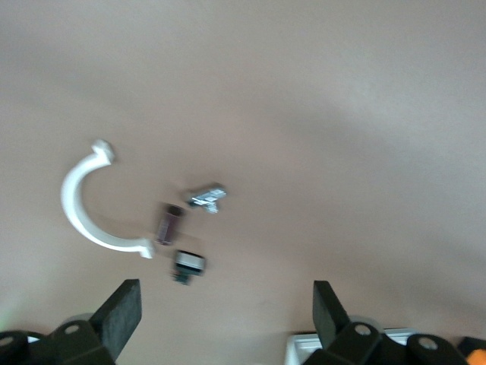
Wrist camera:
the white curved clip near (71, 199) side relative to gripper (left/right)	left
Image vertical correction to aim the gripper at the white curved clip near (71, 199)	up
axial distance tip to the white curved clip near (71, 199) (millimetres)	277
